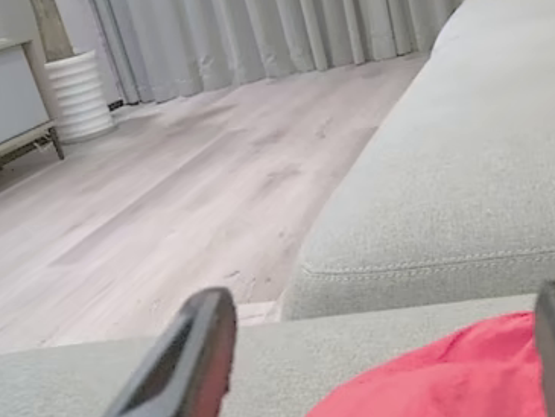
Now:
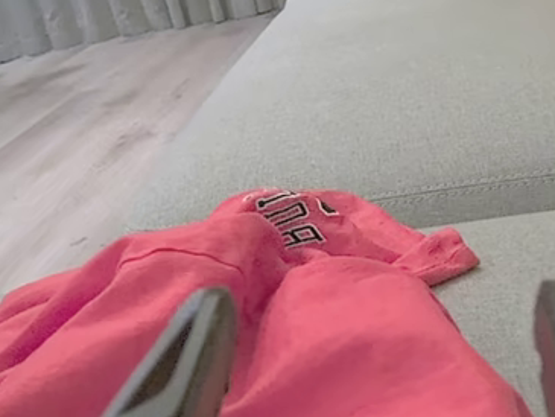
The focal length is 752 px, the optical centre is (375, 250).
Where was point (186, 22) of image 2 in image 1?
[328, 64]
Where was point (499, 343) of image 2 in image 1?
out of view
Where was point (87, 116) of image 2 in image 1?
[237, 154]
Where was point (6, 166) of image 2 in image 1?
[164, 200]
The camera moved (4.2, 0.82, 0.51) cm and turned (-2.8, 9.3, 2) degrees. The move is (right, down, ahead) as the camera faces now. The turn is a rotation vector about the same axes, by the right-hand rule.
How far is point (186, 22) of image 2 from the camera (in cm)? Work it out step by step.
Same point in image 1: (328, 64)
Lens distortion: small
With the camera's turn undone = (328, 64) rotated by (2.8, -9.3, -2) degrees = (194, 23)
Parallax in x = 194 - 186 = 8 px, too small to triangulate
Depth ≈ 365.5 cm
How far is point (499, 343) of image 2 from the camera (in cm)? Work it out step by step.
Same point in image 1: out of view, so can't triangulate
Depth ≈ 30.4 cm
